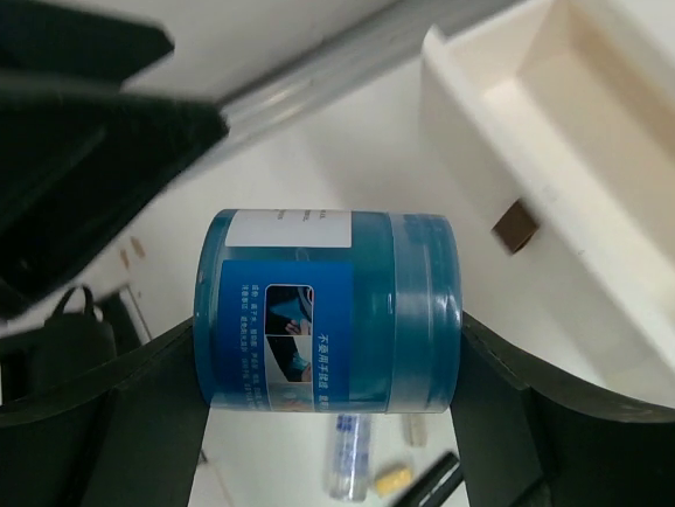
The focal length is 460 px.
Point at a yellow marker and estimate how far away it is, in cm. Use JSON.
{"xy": [392, 479], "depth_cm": 39.0}
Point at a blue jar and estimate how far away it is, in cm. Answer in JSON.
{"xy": [327, 312], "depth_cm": 11.4}
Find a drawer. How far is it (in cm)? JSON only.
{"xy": [543, 119], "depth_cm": 36.5}
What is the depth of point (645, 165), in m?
0.330
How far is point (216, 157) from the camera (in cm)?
54.7
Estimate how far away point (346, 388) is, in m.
0.120
